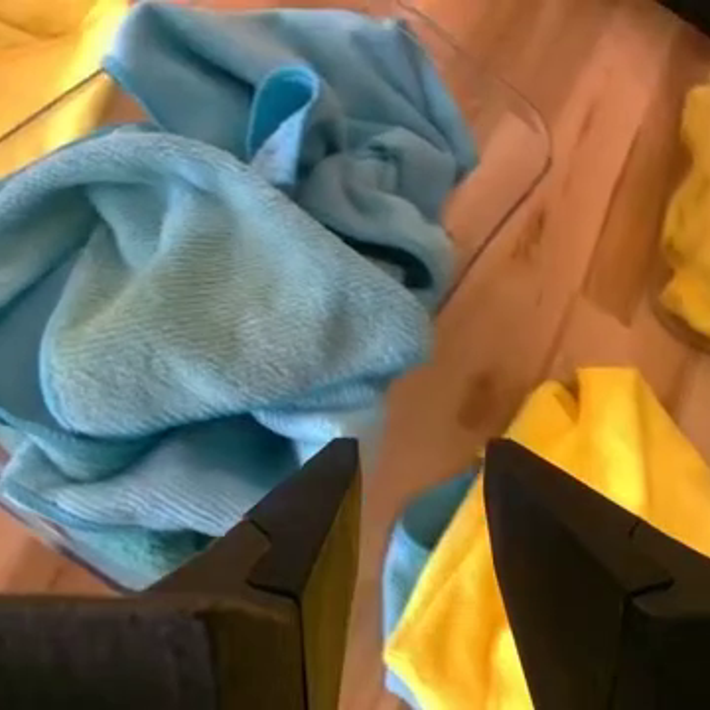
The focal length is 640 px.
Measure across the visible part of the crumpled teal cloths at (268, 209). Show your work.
Physical span ≈ 23.8 cm
Endpoints: (8, 449), (429, 61)
Span in the image = √((429 - 8)² + (449 - 61)²) = 573 px
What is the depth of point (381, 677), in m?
0.28
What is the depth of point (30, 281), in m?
0.20
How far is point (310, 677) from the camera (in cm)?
6.5
